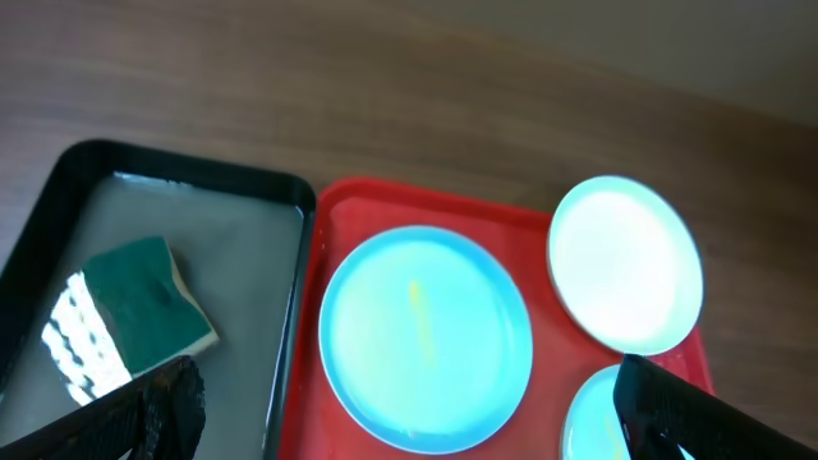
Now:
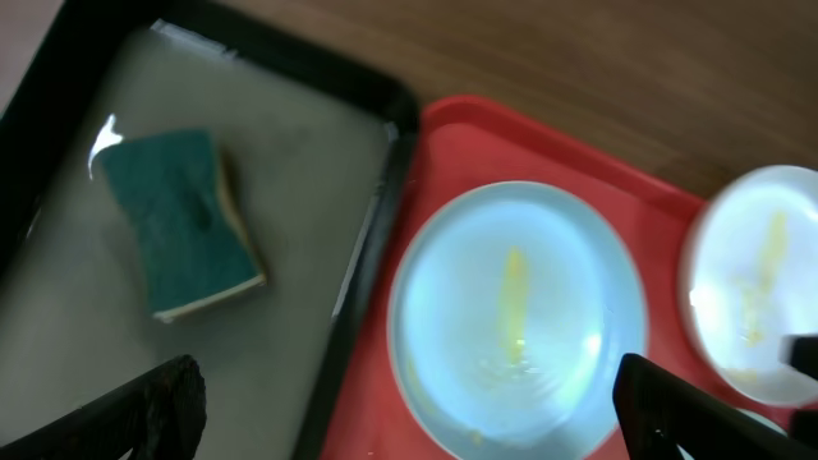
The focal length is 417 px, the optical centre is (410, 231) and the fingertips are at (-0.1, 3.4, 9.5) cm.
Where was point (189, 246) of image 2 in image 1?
[156, 319]
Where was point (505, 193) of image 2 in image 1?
[391, 238]
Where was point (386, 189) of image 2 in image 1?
[300, 253]
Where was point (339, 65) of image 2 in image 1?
[251, 175]
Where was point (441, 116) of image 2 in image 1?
[336, 196]
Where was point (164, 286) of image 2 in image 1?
[140, 352]
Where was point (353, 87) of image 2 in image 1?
[265, 188]
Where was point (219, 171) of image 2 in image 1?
[173, 264]
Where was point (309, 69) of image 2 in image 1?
[232, 182]
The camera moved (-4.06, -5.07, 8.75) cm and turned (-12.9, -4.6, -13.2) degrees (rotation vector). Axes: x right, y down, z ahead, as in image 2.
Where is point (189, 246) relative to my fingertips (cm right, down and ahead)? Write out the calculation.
Match in image 1: (156, 319)
Lens distortion: small
With the camera's turn undone = (156, 319) rotated by (12.9, 4.6, 13.2) degrees = (199, 170)
Parallax in y = 170 − 246 = -76 px
Pixels from centre = 170 − 231 = -61 px
Depth = (focal length × move down − pixels from centre × move ahead) / parallax = (417 × (-5.07) − (-61) × 8.75) / (-76) = (-2114.19 − (-533.75)) / (-76) = -1580.44 / (-76) = 20.8 cm
Right of the camera = (x − centre x) × depth / focal length = (189 − 410) × 20.8 / 417 = -11.0 cm
Down from the camera = (y − centre y) × depth / focal length = (246 − 231) × 20.8 / 417 = 0.7 cm
Offset = (right, down, depth) − fingertips = (-11.0, 0.7, 20.8) − (-0.1, 3.4, 9.5) = (-10.9, -2.7, 11.3) cm
Between the fingers? no
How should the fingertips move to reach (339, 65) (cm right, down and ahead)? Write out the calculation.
Match in image 1: (251, 175)
Lens distortion: small
With the camera's turn undone = (251, 175) rotated by (12.9, 4.6, 13.2) degrees = (307, 45)
Parallax in x = 307 − 339 = -32 px
Pixels from centre = 307 − 410 = -103 px
Depth = (focal length × move right − pixels from centre × move ahead) / parallax = (417 × (-4.06) − (-103) × 8.75) / (-32) = (-1693.02 − (-901.25)) / (-32) = -791.77 / (-32) = 24.7 cm
Right of the camera = (x − centre x) × depth / focal length = (339 − 410) × 24.7 / 417 = -4.2 cm
Down from the camera = (y − centre y) × depth / focal length = (65 − 231) × 24.7 / 417 = -9.8 cm
Offset = (right, down, depth) − fingertips = (-4.2, -9.8, 24.7) − (-0.1, 3.4, 9.5) = (-4.1, -13.2, 15.2) cm
Between the fingers? no
